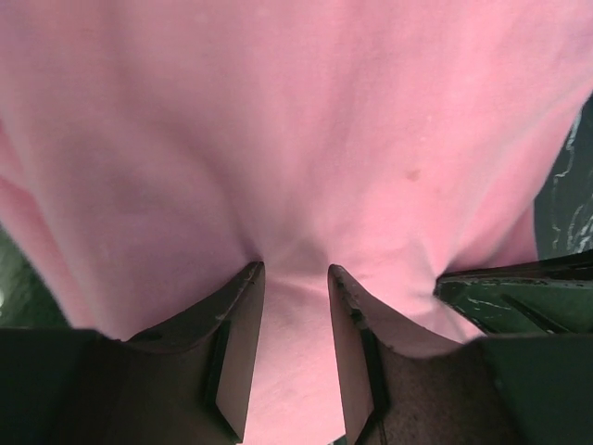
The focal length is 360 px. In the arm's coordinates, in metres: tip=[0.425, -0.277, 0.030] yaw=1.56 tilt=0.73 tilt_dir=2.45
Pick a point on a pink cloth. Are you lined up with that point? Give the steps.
Pink cloth: pixel (188, 139)
Where the gripper would land if it went straight down: (289, 269)
Error right in the image ≈ -0.038 m
Error up in the image ≈ 0.055 m
Image right, in the arm's axes = (cos(yaw), sin(yaw)) = (cos(1.56), sin(1.56)) = (0.011, 1.000)
Image up, in the arm's axes = (-sin(yaw), cos(yaw)) = (-1.000, 0.011)
Move = error right × image right + error up × image up = -0.038 × (0.011, 1.000) + 0.055 × (-1.000, 0.011) = (-0.055, -0.037) m
Target = tip + move = (0.425, -0.277) + (-0.055, -0.037) = (0.370, -0.314) m
Distance to move = √((-0.055)² + (-0.037)²) = 0.066 m
Lined up (within 0.02 m)? 0.066 ≥ 0.02, so no
